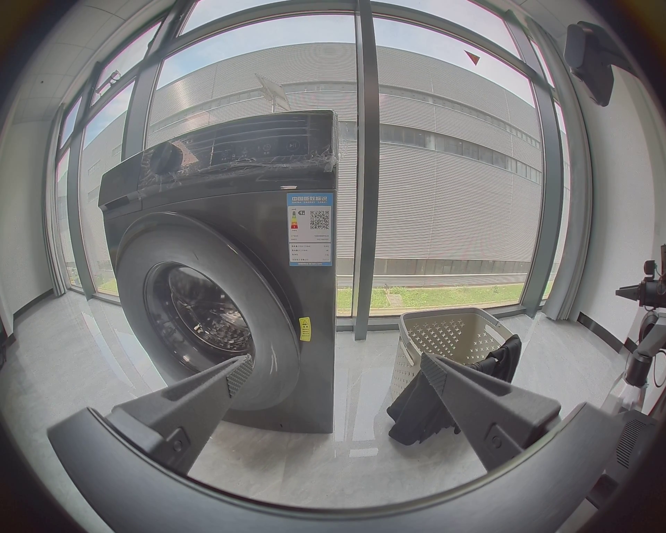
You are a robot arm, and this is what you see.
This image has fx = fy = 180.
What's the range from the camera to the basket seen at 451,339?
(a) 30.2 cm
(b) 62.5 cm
b
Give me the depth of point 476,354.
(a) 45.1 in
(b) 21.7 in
b
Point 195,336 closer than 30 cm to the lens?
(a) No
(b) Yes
a
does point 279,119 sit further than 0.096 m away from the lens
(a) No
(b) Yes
b
